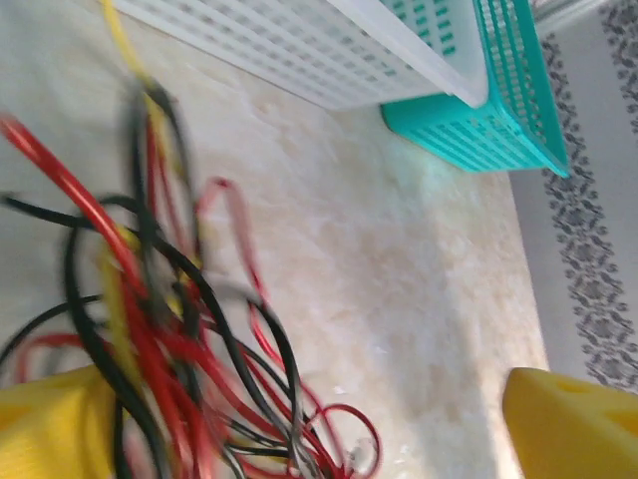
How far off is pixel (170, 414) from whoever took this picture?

~0.089 m

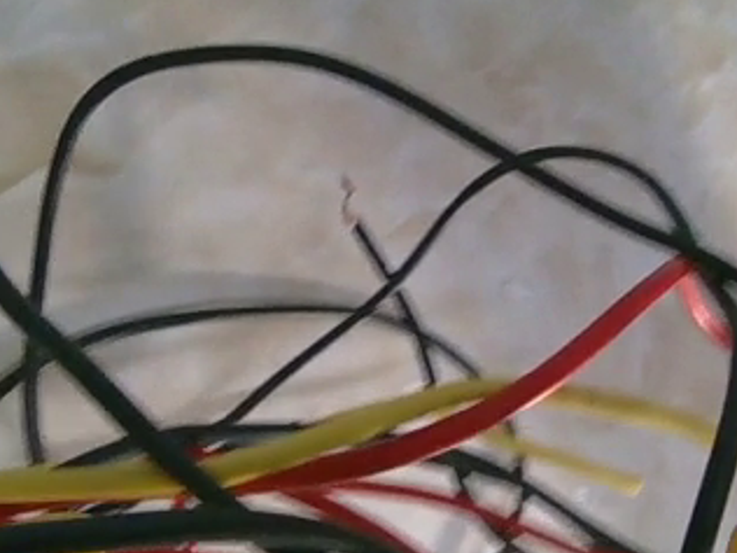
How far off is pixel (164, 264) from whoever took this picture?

~0.212 m

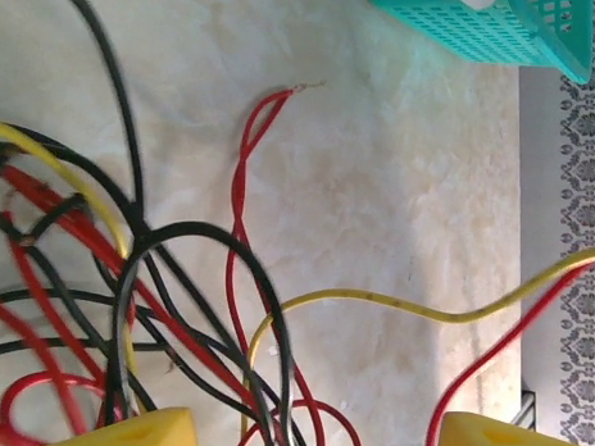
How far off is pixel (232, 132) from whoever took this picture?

~0.247 m

